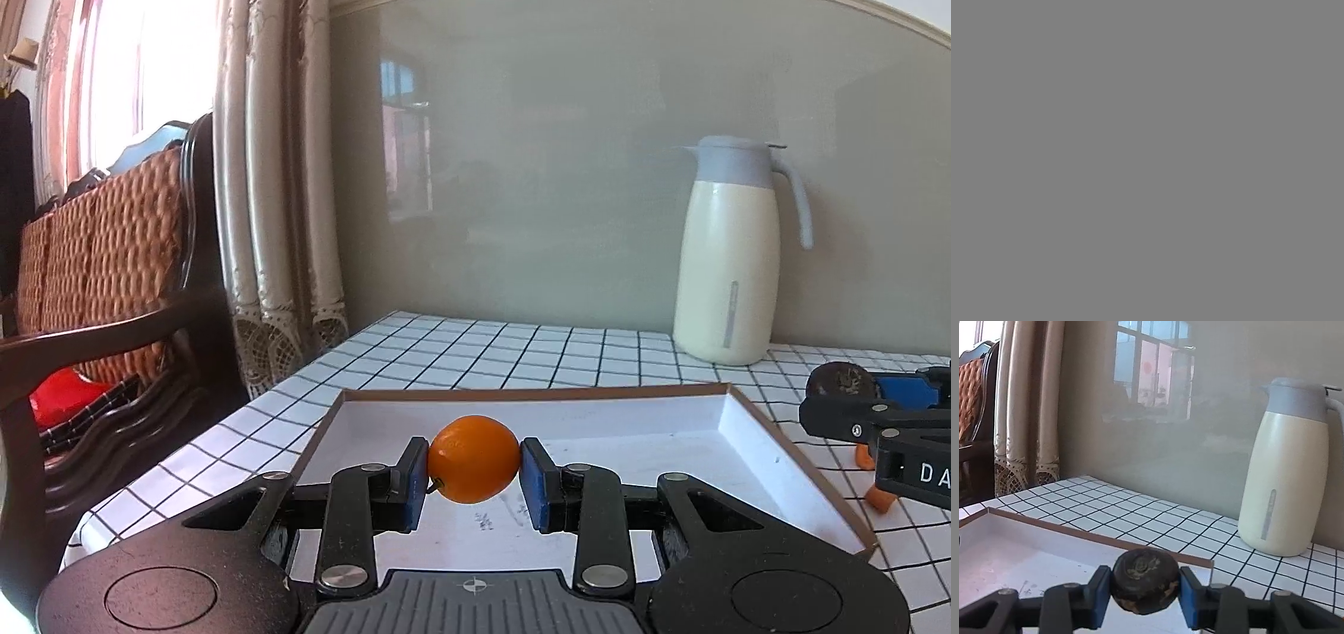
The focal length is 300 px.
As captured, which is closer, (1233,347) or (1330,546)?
(1330,546)

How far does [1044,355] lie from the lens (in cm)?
69.7

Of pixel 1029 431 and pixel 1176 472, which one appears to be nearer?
pixel 1176 472

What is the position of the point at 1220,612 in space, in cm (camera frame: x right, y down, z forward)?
(2.0, 3.8, 7.7)

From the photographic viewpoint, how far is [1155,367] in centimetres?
63.9

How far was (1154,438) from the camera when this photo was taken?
66.6 centimetres

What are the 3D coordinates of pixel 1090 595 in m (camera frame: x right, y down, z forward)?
(-0.021, 0.041, 0.097)

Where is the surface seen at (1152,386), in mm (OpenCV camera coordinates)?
(4, -204, 649)

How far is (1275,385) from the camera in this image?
0.419 meters

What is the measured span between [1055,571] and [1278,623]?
12.60 inches

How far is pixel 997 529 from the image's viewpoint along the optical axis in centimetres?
40.0

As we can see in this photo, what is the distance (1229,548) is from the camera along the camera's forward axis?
1.484 ft

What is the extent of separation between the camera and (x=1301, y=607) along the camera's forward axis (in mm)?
76

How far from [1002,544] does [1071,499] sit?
22.5 cm

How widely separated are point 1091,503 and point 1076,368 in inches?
15.93

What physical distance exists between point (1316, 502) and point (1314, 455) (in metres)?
0.075

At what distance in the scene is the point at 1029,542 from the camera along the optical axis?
1.269 feet

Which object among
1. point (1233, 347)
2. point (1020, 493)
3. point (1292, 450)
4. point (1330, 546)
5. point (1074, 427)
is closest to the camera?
point (1292, 450)

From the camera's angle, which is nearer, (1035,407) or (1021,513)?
(1021,513)

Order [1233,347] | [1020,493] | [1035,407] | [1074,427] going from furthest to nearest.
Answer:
[1074,427], [1035,407], [1020,493], [1233,347]

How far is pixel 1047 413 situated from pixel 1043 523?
447 mm

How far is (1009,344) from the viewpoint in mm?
684

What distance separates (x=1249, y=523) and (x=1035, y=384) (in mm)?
625
